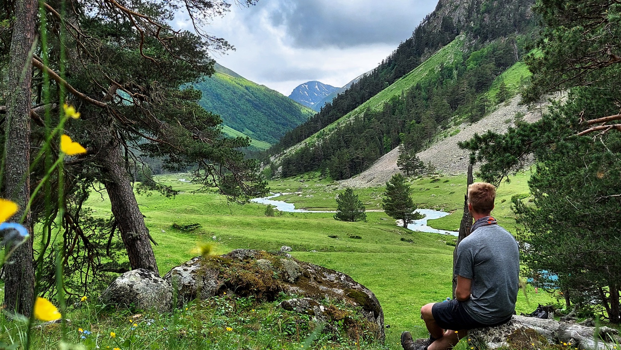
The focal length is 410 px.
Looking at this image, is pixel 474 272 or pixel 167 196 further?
pixel 167 196

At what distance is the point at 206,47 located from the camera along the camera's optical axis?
9.56 meters

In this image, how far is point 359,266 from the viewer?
94.2ft

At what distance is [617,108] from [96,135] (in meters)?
13.7

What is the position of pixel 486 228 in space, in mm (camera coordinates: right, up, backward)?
(1964, -601, -4455)

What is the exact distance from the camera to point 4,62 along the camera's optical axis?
333 inches

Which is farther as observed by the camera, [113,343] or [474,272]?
[474,272]

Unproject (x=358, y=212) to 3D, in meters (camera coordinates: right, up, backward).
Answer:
(7.04, -5.51, -59.70)

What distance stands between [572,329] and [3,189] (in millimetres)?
10890

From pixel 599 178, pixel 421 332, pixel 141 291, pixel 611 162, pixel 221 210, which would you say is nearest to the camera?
pixel 141 291

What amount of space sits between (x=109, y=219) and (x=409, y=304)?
14591 millimetres

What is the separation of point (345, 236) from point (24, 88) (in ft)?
125

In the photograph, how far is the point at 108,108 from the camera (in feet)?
27.1

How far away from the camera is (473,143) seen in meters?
7.67

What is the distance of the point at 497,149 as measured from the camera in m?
7.51

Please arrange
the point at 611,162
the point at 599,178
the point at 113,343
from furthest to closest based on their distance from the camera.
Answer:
the point at 599,178
the point at 611,162
the point at 113,343

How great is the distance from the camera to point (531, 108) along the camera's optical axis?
10860mm

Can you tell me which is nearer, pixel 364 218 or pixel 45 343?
pixel 45 343

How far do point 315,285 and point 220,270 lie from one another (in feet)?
6.00

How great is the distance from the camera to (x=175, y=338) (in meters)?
3.23

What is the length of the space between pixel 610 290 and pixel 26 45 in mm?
20289

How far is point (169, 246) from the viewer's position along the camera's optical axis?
2859cm

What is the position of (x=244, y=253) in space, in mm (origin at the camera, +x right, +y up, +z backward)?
(-1337, -1613, -8632)
